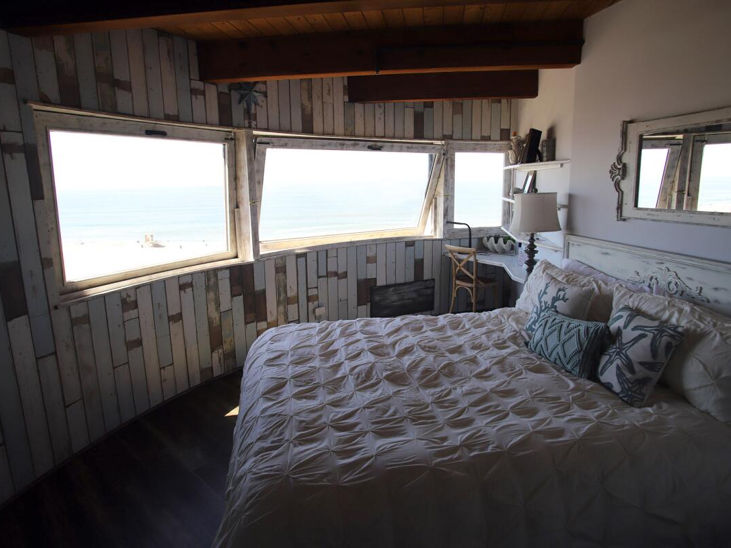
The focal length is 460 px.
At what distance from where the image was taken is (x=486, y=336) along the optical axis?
104 inches

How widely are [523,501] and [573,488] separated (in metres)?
0.18

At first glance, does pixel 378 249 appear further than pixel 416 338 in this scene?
Yes

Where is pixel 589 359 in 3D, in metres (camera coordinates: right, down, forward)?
(1.05, 0.40, 2.14)

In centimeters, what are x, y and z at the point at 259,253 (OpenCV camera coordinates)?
(-88, -17, 388)

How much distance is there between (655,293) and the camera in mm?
2436

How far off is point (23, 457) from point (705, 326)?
3.27 m

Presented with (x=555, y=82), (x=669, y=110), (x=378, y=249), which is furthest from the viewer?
(x=378, y=249)

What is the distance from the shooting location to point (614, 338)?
2137mm

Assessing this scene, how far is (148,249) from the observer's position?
325 centimetres

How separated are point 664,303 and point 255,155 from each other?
2.93 meters

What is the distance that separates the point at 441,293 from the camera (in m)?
4.92

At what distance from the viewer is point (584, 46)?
125 inches

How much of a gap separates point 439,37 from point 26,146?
253cm

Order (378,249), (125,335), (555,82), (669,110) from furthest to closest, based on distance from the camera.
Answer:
1. (378,249)
2. (555,82)
3. (125,335)
4. (669,110)

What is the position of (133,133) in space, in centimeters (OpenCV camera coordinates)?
(-144, -87, 290)

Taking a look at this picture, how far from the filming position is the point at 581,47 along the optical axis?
10.5 feet

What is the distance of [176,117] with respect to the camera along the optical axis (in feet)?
10.2

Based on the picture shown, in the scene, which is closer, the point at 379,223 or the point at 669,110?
the point at 669,110

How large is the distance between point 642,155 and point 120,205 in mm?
3227

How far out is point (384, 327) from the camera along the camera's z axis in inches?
110

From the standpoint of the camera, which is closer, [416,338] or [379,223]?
[416,338]

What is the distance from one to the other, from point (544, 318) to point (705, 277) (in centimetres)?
78
